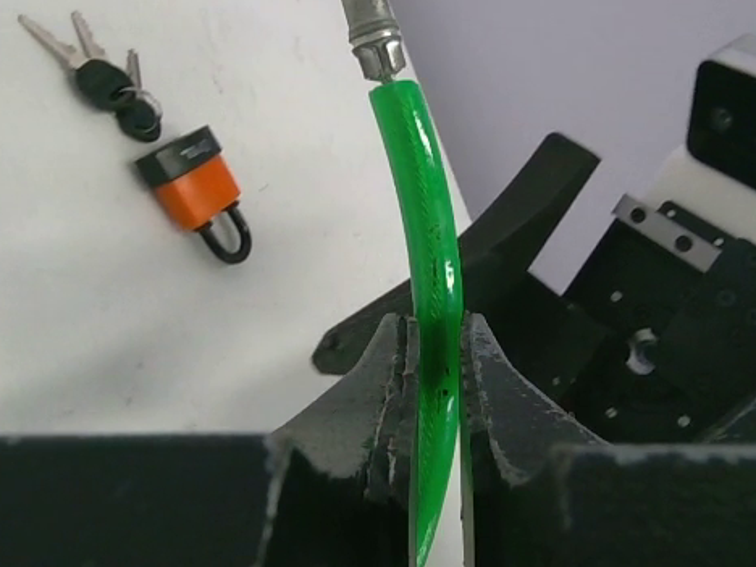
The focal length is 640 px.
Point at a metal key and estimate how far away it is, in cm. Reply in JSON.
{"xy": [138, 117], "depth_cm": 31.4}
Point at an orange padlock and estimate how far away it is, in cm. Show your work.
Pixel: (188, 173)
Edges: (171, 143), (230, 261)
Apparent size = √((230 - 171)² + (261 - 143)²) = 132 px
Physical size ≈ 6.8 cm
Distance = focal length × physical size / apparent size = 640 × 6.8 / 132 = 33.0 cm
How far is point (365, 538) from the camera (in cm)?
6.0
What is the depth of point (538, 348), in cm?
22.8
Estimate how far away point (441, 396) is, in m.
0.145
